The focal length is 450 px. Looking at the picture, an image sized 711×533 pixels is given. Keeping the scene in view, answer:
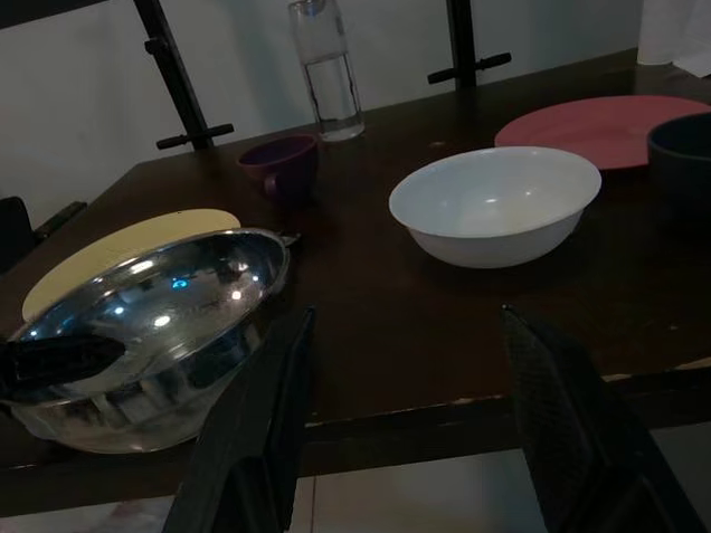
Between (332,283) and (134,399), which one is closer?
(134,399)

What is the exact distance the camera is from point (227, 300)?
0.324 meters

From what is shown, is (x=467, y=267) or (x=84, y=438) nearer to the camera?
(x=84, y=438)

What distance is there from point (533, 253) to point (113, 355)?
0.918ft

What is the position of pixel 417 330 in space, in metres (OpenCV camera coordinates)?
(0.039, 0.040, 0.289)

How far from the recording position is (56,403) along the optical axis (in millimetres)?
215

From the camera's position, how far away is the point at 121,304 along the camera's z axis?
12.84 inches

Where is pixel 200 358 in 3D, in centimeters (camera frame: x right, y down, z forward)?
(-7.7, 4.6, 22.6)

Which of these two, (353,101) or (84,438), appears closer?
(84,438)

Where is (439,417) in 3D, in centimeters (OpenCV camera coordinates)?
(4.4, 7.9, 23.9)

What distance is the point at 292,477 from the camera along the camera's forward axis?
7.9 centimetres

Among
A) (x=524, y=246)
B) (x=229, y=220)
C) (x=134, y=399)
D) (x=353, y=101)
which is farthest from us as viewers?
(x=353, y=101)

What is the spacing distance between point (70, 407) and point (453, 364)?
0.639 ft

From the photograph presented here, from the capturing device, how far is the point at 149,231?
51.0 centimetres

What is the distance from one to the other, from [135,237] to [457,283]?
372 millimetres

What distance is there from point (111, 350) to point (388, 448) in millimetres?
184

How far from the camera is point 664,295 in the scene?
261 millimetres

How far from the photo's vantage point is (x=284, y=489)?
0.241ft

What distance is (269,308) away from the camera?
0.224 metres

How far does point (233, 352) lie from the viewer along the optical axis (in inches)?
9.02

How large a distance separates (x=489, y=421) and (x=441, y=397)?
0.027m

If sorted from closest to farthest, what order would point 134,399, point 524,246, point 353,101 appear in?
point 134,399, point 524,246, point 353,101

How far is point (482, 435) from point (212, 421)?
199 mm
